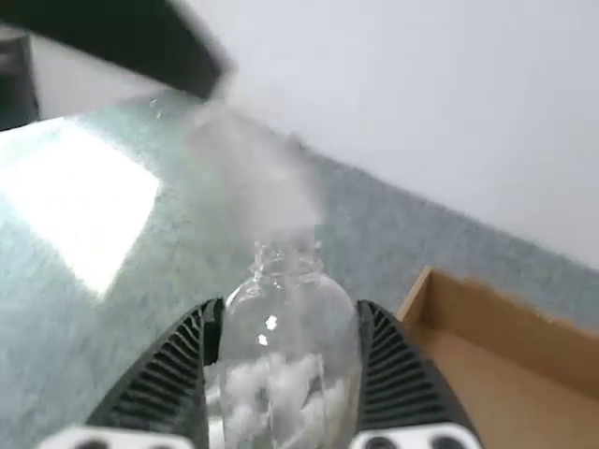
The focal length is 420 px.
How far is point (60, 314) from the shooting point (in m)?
0.299

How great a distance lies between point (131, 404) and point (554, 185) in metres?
0.489

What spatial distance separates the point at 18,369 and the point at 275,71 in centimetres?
50.3

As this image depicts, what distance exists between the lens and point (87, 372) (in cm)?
26.6

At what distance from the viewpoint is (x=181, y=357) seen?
9.9 cm

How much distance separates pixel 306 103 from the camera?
2.037 ft

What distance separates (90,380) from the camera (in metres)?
0.262

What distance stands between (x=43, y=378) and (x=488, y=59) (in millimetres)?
482

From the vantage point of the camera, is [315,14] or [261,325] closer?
[261,325]

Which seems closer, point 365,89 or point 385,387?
point 385,387

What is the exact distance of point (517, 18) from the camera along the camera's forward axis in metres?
0.409

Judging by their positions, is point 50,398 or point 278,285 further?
point 50,398

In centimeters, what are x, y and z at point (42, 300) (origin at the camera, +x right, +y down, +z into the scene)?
(-19.2, 5.5, 30.8)

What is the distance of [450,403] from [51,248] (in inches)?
14.14

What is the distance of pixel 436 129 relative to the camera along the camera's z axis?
518mm

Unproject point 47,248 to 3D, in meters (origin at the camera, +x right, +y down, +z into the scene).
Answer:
(-0.215, 0.019, 0.350)

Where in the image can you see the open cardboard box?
(505,347)

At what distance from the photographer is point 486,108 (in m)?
0.471

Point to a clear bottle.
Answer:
(291, 375)
